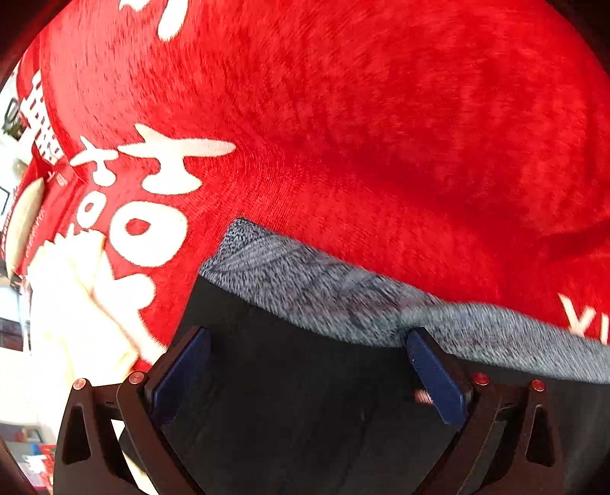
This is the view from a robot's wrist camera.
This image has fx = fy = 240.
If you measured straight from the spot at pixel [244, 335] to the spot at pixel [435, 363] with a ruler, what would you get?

Looks like 9.9 cm.

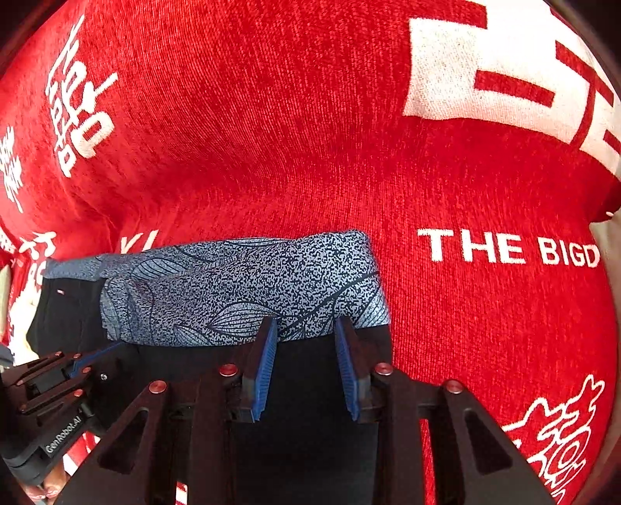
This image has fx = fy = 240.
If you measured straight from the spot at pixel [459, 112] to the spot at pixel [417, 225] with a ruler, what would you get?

Looks like 8.5 cm.

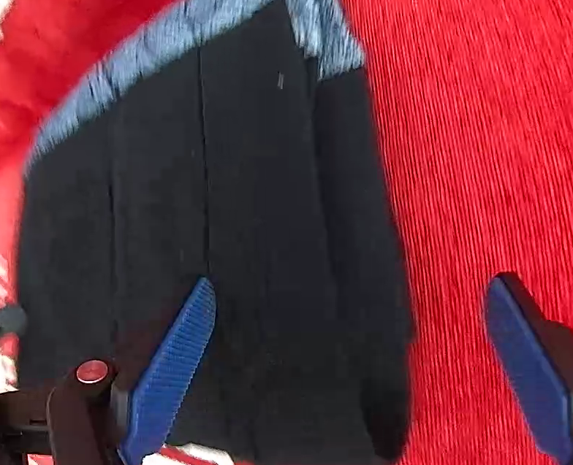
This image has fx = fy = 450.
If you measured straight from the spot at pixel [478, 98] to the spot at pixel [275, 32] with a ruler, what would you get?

Looks like 8.1 cm.

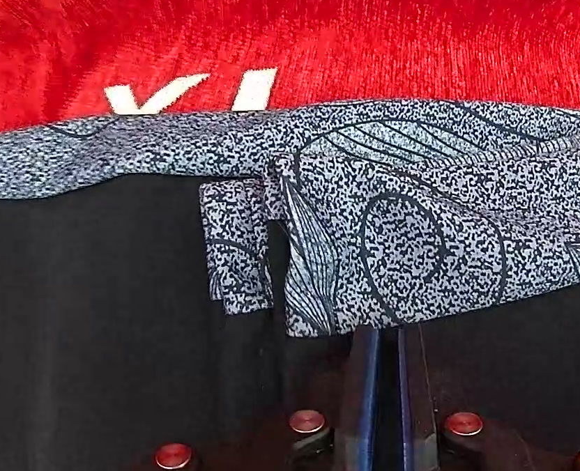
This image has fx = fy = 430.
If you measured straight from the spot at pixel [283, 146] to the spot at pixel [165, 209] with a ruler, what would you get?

Looks like 4.6 cm.

